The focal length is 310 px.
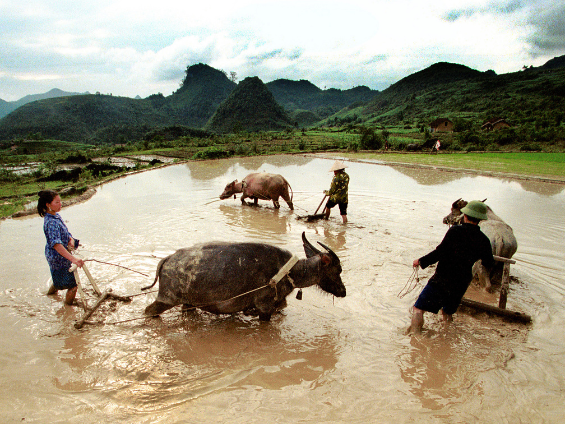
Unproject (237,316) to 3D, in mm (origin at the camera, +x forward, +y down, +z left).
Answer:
(4367, 1470, 632)

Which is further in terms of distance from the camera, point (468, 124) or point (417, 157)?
point (468, 124)

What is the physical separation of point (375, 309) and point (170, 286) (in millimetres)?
2891

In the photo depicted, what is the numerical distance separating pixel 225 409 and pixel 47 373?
6.43 feet

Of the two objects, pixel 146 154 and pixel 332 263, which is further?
pixel 146 154

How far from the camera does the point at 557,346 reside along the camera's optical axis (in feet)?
12.4

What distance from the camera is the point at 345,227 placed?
8.25 metres

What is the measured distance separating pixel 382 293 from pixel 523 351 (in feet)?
5.94

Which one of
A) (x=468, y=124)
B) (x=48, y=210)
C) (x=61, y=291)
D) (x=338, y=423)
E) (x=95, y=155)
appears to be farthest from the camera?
(x=468, y=124)

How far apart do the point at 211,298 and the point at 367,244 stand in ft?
14.1

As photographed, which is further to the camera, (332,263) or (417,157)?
(417,157)

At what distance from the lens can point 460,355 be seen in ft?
11.9

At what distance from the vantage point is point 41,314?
4218 millimetres

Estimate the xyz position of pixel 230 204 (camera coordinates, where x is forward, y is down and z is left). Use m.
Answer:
(11.05, -0.25, 1.88)

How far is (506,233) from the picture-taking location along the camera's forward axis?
5161mm

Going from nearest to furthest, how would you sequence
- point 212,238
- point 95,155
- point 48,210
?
point 48,210 < point 212,238 < point 95,155

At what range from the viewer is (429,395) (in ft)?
10.2

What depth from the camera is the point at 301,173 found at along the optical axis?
1801 cm

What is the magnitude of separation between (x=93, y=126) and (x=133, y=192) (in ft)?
252

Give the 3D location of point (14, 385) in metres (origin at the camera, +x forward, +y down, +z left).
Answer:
(3.02, 1.72, 2.67)

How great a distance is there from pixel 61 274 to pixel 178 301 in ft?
5.88

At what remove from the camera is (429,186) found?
13594mm

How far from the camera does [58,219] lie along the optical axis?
4063 mm
